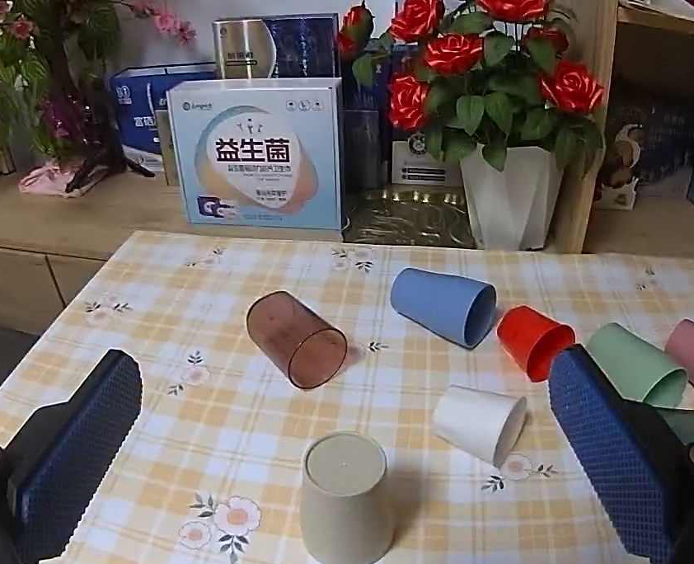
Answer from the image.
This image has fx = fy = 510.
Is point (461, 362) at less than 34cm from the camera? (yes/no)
no
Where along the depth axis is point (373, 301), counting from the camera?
It's 62.3cm away.
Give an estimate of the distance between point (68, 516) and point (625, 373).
Roughly 47.3cm in a straight line.
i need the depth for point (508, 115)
51.5cm from the camera.
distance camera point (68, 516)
Somewhere near 7.9cm.
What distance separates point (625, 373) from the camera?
Depth: 42.9cm.
